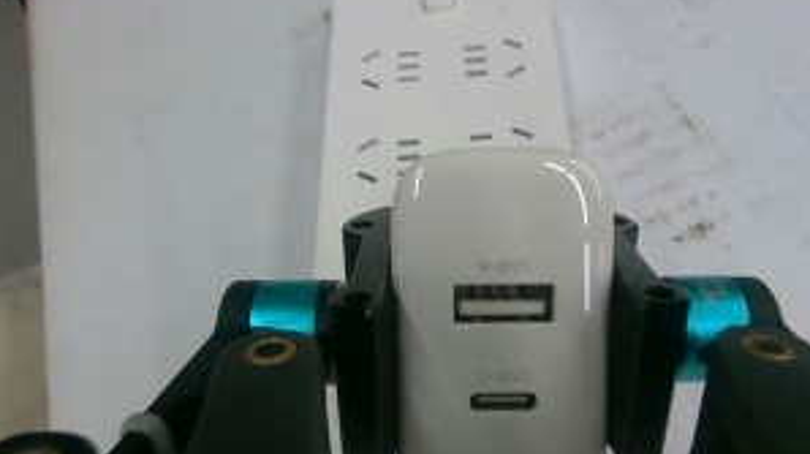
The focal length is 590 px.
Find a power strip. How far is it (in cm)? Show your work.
Position in the image: (444, 53)
Edge pixels: (327, 119), (566, 119)
Size in pixels = 566 - 327 = 239 px
Physical size ≈ 8.5 cm
Distance = focal length · physical size / size in pixels = 590 · 8.5 / 239 = 21.0 cm
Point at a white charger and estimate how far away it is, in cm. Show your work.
Position in the image: (504, 213)
Edge pixels: (400, 331), (604, 331)
Size in pixels = 604 - 400 = 204 px
Physical size ≈ 3.2 cm
Distance = focal length · physical size / size in pixels = 590 · 3.2 / 204 = 9.3 cm
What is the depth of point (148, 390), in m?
0.208
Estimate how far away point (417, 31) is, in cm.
22.8
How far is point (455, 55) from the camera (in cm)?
22.1
